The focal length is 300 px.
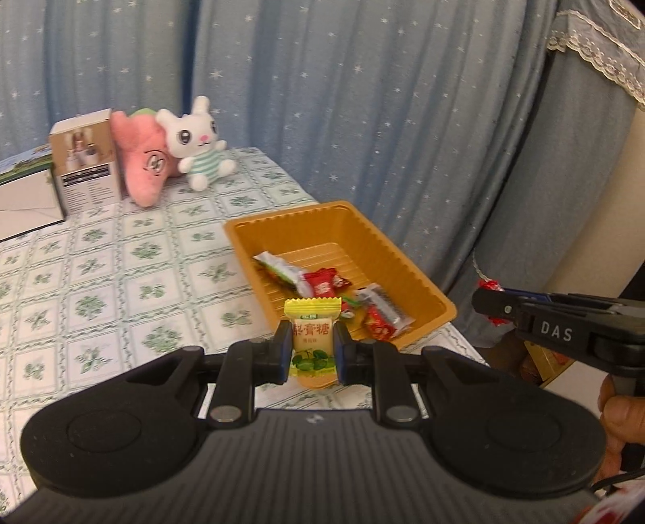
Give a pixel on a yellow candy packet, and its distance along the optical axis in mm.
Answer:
(313, 335), 148 mm

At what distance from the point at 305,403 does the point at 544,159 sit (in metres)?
1.046

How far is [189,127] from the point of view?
0.518 m

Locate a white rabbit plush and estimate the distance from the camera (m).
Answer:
(198,145), 0.537 m

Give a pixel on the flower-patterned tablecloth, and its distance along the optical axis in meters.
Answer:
(121, 274), 0.387 meters

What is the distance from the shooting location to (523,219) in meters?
0.916

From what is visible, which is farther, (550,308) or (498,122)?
(498,122)

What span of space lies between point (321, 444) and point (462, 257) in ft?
4.694

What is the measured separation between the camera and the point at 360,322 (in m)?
0.388

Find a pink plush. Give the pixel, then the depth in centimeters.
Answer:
[145, 161], 51.7 centimeters

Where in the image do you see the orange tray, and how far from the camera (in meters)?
(411, 266), 0.394 meters

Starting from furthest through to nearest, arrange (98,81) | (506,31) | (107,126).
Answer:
(506,31) → (98,81) → (107,126)

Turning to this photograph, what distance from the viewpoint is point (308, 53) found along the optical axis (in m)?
0.709

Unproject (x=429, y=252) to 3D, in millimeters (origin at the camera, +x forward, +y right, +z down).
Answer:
(1266, 507, -12)

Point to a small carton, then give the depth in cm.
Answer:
[85,157], 43.5 cm

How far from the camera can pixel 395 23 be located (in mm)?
658

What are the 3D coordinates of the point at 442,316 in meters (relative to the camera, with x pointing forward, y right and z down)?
(0.330, 0.152, 0.073)

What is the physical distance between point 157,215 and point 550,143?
3.780 feet

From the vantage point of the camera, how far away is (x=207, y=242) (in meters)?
0.470

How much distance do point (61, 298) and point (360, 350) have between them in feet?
1.491

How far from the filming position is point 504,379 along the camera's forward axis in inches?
2.61

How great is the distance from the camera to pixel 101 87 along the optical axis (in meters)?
0.574

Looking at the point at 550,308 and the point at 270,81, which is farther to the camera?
the point at 270,81
